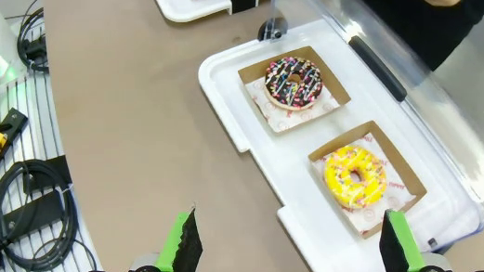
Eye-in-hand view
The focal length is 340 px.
**Swinging the camera to the right, is the cardboard tray at 413,184 lost from view earlier or later than the middle of the current shot?**
later

**To spot the cardboard tray at 413,184 near the beginning of an edge-to-edge sweep of the photo, should the sweep begin at the right or left edge?**
right

